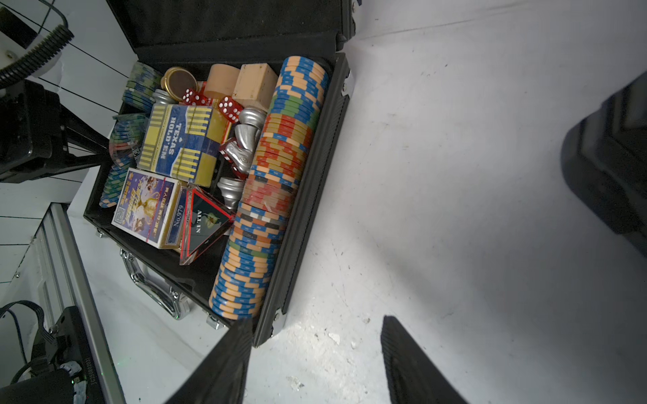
> the move, not forward, that aims the claw at the case located at column 314, row 182 (inches)? Reply in plain English.
To aim the arm at the case located at column 314, row 182, jog it 0.1 in left and 1.0 in up.
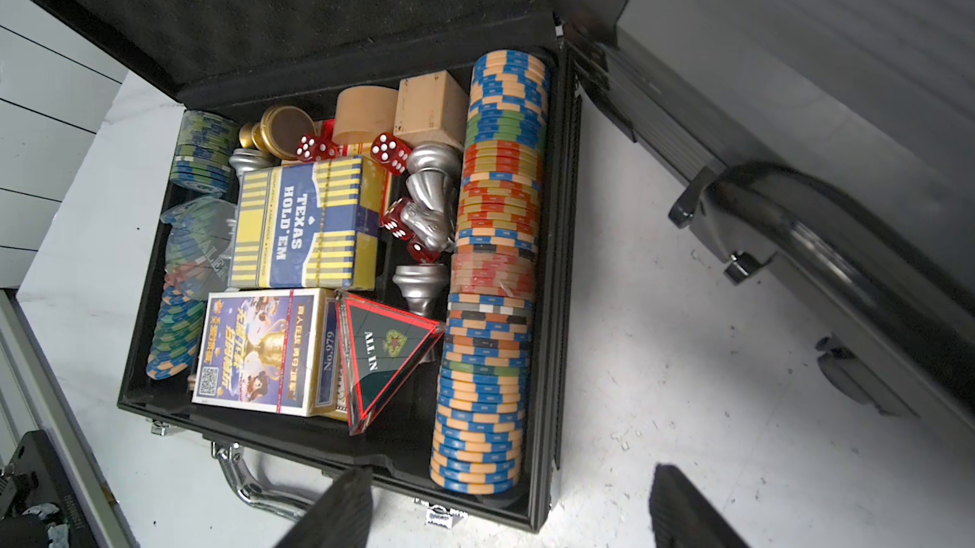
> the move, not forward, that aims the claw at the dark grey case located at column 889, row 53 (inches)? Reply in plain English.
To aim the arm at the dark grey case located at column 889, row 53, jog it 3.2 in right and 3.4 in up.
